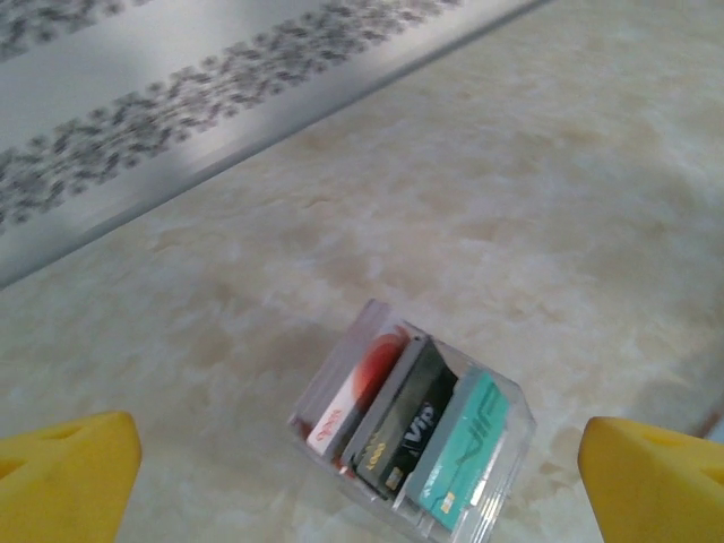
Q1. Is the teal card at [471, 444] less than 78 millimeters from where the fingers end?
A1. No.

